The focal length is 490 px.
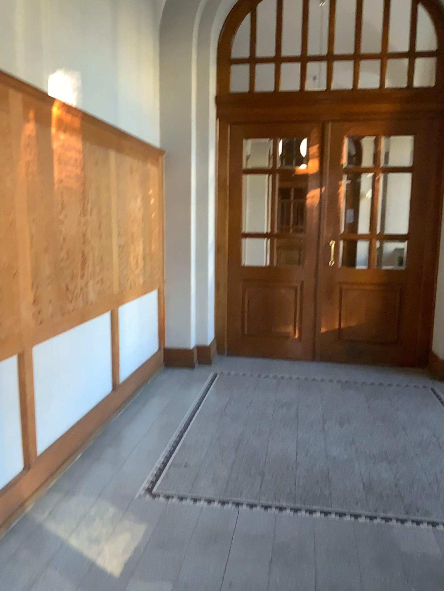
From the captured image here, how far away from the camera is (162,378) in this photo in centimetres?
494

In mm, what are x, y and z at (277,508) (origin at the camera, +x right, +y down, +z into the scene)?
(310, 1205, 2709)

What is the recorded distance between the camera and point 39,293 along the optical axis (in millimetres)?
2723

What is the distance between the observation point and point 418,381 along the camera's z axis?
15.9ft

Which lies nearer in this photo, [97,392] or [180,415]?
[97,392]

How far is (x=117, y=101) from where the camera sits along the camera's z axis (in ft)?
12.7

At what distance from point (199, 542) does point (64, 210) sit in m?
1.99

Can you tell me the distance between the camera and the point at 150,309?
191 inches

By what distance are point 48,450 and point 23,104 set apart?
1.94m

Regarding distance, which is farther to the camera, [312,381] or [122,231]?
[312,381]

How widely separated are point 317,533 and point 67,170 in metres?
2.46

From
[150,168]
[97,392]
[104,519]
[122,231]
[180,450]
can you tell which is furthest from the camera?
[150,168]

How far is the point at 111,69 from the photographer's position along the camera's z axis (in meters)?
3.70

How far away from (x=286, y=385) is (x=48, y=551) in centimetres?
280

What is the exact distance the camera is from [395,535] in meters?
2.49

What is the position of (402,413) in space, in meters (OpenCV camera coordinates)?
(1.49, 1.02, 4.05)

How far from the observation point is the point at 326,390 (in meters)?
4.57

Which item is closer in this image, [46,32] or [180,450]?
[46,32]

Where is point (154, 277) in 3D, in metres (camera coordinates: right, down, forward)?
(-0.66, -0.12, 4.94)

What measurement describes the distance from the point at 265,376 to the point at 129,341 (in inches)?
58.6

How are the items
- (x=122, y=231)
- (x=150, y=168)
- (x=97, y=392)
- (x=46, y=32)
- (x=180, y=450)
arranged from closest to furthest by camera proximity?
(x=46, y=32)
(x=180, y=450)
(x=97, y=392)
(x=122, y=231)
(x=150, y=168)

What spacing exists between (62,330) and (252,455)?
4.92 feet

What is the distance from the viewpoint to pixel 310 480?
9.86 ft
